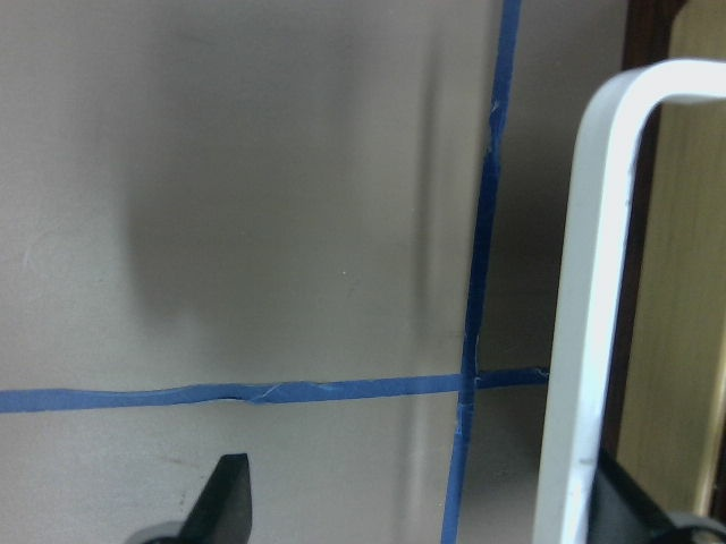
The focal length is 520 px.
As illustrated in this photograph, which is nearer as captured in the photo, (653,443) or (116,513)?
(653,443)

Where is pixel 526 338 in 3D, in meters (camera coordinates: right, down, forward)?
(0.091, 0.039, 0.300)

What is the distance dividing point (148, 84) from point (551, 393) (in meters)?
0.195

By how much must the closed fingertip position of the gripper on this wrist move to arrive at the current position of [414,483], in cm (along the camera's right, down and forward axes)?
(1.4, 6.1, 13.4)

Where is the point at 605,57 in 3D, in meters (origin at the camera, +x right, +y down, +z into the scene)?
(0.128, -0.116, 0.283)

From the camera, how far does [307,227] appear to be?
0.819 feet

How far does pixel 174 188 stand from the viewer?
22.8 centimetres

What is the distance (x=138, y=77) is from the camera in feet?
0.708

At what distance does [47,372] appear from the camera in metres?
0.225

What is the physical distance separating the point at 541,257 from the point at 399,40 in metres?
0.139

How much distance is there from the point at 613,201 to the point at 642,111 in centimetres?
2.7

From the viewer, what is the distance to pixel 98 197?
0.219 meters

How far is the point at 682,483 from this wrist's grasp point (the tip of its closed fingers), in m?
0.091

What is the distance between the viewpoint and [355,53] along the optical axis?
0.242 m

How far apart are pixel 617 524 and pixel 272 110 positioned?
0.200m

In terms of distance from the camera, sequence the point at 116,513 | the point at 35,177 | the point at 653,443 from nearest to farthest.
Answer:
the point at 653,443, the point at 35,177, the point at 116,513

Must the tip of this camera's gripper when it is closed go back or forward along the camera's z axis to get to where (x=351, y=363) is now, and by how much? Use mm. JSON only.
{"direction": "forward", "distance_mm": 109}

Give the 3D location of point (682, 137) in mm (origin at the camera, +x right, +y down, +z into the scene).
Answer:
(106, -45, 176)

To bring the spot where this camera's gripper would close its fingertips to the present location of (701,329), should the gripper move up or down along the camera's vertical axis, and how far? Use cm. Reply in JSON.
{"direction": "up", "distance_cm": 4.0}

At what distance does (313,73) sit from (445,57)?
0.217ft

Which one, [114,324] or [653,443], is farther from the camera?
[114,324]

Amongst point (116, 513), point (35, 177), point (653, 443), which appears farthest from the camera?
point (116, 513)

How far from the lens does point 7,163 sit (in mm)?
207

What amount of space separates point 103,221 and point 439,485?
8.82 inches

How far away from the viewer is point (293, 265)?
25.1cm

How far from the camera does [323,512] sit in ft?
0.920

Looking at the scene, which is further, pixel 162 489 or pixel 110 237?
pixel 162 489
